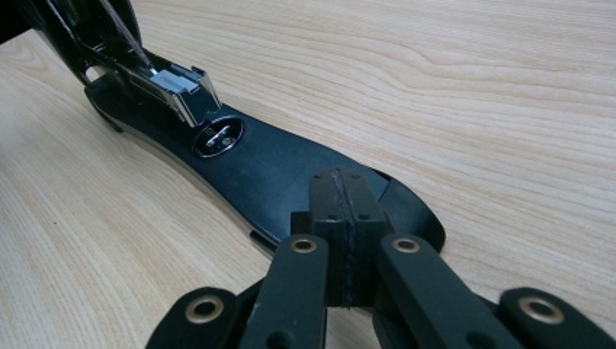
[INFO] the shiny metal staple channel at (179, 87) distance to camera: 5 in.
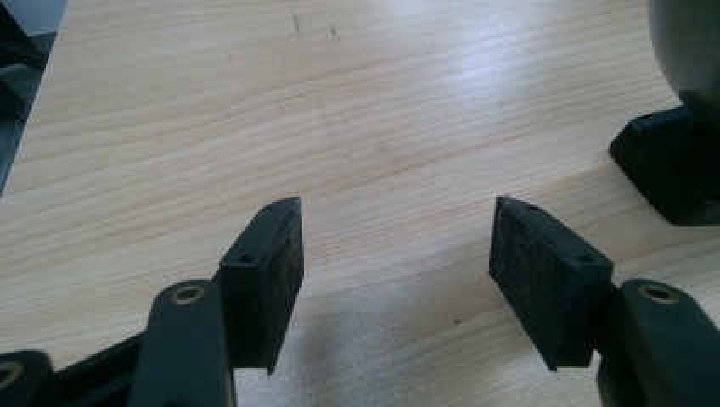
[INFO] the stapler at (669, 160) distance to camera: 5 in.
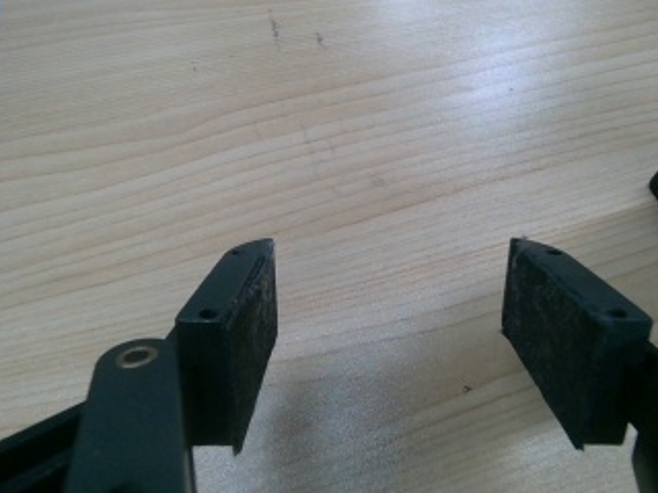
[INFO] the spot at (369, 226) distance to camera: 6 in.
